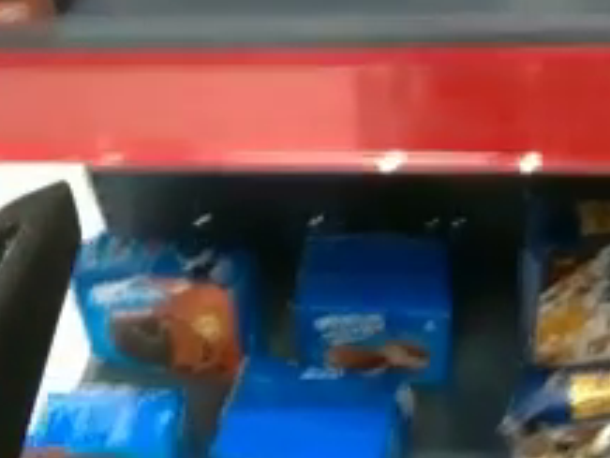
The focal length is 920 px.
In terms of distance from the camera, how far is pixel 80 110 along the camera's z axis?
32.1 cm

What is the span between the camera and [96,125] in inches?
12.72

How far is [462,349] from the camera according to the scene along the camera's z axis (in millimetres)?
698

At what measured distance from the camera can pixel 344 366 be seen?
0.68m

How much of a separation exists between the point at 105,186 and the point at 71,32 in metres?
0.47

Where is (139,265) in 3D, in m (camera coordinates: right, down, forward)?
(-0.121, 0.028, 0.687)

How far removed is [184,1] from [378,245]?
381mm

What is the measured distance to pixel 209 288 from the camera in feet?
2.16

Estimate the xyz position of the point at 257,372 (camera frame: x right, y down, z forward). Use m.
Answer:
(-0.030, 0.095, 0.607)

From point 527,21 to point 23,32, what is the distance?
0.17 metres

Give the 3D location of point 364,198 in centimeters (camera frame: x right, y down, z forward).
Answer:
(4.9, -2.4, 73.5)

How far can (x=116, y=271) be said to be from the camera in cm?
68.7

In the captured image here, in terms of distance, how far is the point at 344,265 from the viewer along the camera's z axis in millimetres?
674

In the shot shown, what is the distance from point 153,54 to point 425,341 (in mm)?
397

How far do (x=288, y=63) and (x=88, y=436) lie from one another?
0.35 metres

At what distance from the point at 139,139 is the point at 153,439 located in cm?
30.2

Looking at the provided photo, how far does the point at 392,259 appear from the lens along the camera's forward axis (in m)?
0.67

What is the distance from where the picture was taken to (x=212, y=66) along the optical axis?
308 millimetres
